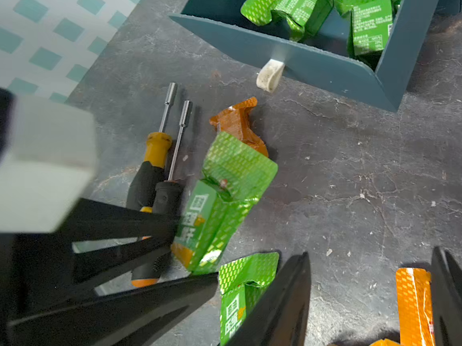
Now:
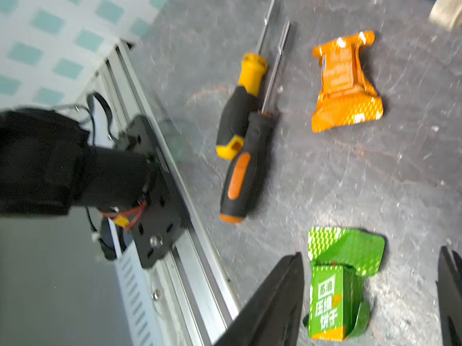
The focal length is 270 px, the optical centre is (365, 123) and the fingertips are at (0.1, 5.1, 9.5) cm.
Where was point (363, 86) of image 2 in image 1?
[251, 139]
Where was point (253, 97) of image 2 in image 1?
[159, 169]
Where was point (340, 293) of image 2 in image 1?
[243, 306]
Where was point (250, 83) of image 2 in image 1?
[155, 158]
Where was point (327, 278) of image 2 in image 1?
[233, 299]
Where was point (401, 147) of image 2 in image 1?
[285, 178]
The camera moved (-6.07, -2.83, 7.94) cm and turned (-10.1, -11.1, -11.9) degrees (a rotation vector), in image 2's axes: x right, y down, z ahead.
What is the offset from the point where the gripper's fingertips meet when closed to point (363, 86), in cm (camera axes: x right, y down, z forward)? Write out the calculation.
Match in image 1: (251, 139)
Lens distortion: small
Corrected for the turn = (251, 139) rotated by (10.1, 11.1, 11.9) degrees = (311, 74)
Parallax in x = 311 − 363 = -52 px
Pixels from centre = 311 − 365 = -54 px
Depth = (focal length × move right − pixels from centre × move ahead) ÷ parallax = (270 × (-6.07) − (-54) × 7.94) ÷ (-52) = (-1638.9 − (-428.76)) ÷ (-52) = -1210.14 ÷ (-52) = 23.3 cm
Right of the camera ≈ -0.1 cm
Down from the camera ≈ -3.0 cm
Offset = (right, down, depth) − fingertips = (-0.1, -3.0, 23.3) − (0.1, 5.1, 9.5) = (-0.2, -8.1, 13.8) cm
Between the fingers? no
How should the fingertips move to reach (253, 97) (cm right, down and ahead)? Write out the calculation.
Match in image 1: (159, 169)
Lens distortion: small
Corrected for the turn = (159, 169) rotated by (10.1, 11.1, 11.9) degrees = (232, 85)
Parallax in x = 232 − 253 = -21 px
Pixels from centre = 232 − 365 = -133 px
Depth = (focal length × move right − pixels from centre × move ahead) ÷ parallax = (270 × (-6.07) − (-133) × 7.94) ÷ (-21) = (-1638.9 − (-1056.02)) ÷ (-21) = -582.88 ÷ (-21) = 27.8 cm
Right of the camera ≈ -11.6 cm
Down from the camera ≈ -2.4 cm
Offset = (right, down, depth) − fingertips = (-11.6, -2.4, 27.8) − (0.1, 5.1, 9.5) = (-11.7, -7.5, 18.3) cm
Between the fingers? no
